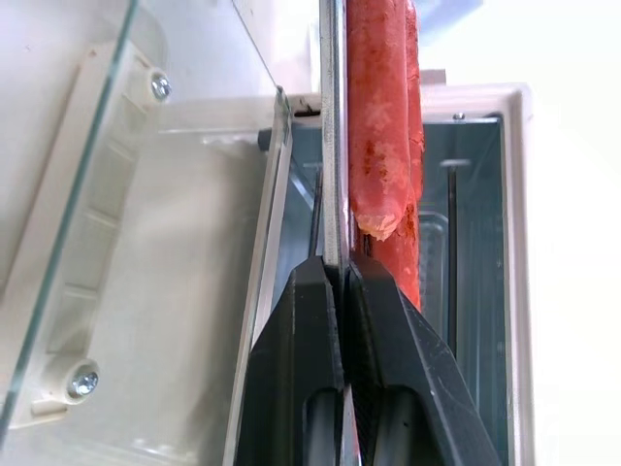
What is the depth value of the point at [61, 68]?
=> I'd estimate 17.1 centimeters.
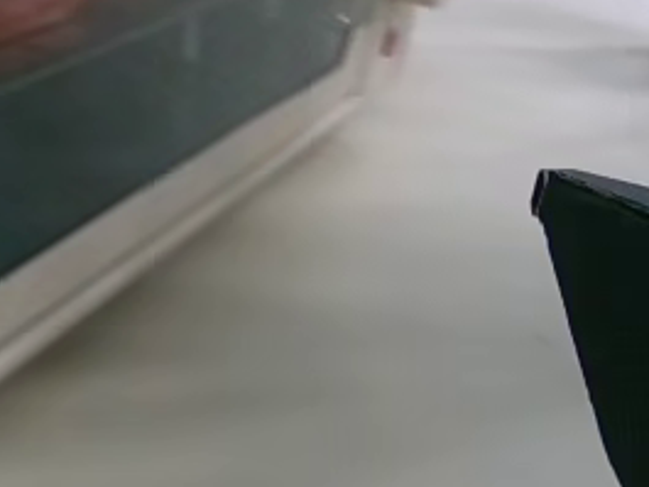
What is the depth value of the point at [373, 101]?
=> I'd estimate 49.7 centimeters.
